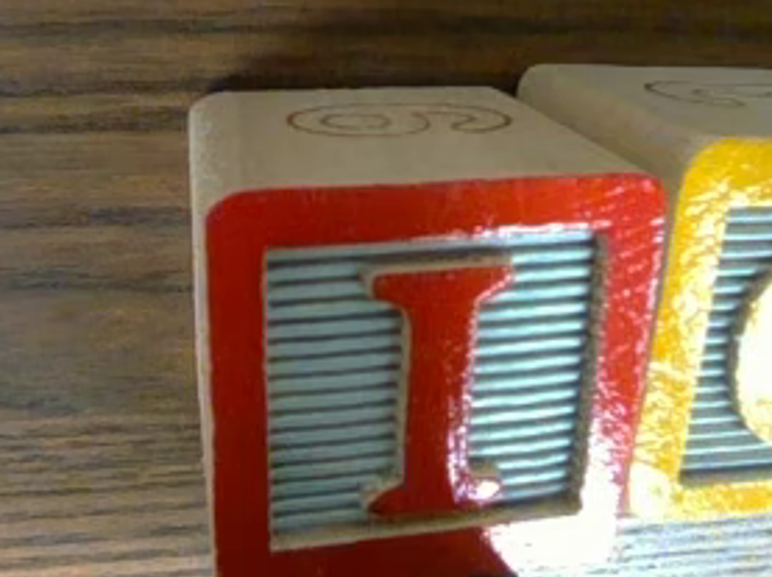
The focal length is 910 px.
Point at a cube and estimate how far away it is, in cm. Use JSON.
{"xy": [427, 232], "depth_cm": 5.6}
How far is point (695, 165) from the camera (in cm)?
6.1
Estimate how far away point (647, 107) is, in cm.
7.1
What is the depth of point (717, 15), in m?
0.09
